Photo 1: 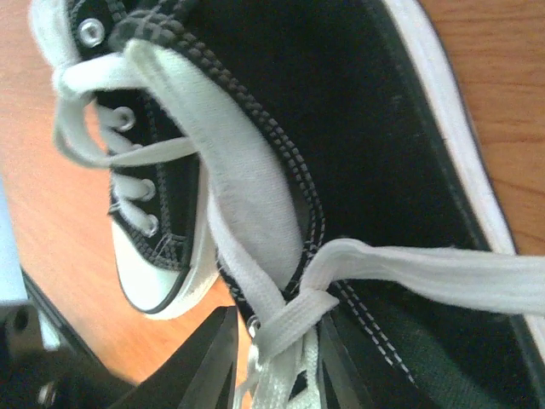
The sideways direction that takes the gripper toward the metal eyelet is left.
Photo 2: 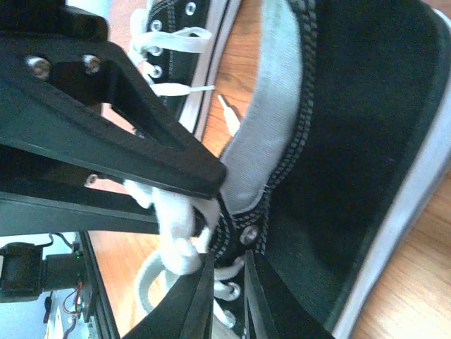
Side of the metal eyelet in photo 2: left.
